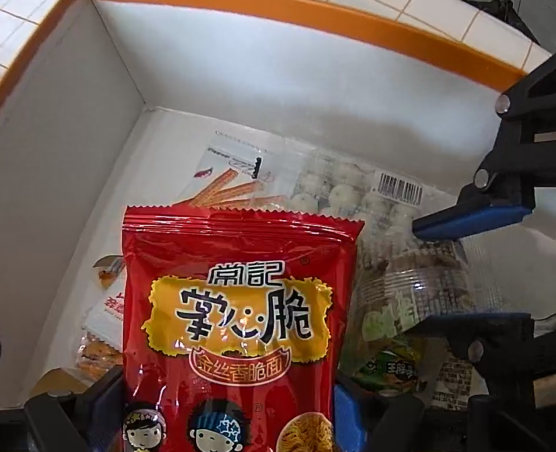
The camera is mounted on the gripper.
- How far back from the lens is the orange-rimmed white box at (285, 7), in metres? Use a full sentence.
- The camera sees the orange-rimmed white box at (285, 7) at a depth of 0.159 m.
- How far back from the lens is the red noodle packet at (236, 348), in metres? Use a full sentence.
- The camera sees the red noodle packet at (236, 348) at a depth of 0.129 m.
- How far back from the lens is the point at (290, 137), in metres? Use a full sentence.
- The camera sees the point at (290, 137) at a depth of 0.260 m.
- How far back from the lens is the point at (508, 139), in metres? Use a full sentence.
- The camera sees the point at (508, 139) at a depth of 0.134 m.
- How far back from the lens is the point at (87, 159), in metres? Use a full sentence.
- The camera sees the point at (87, 159) at a depth of 0.226 m.
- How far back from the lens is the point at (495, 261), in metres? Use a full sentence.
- The camera sees the point at (495, 261) at a depth of 0.234 m.
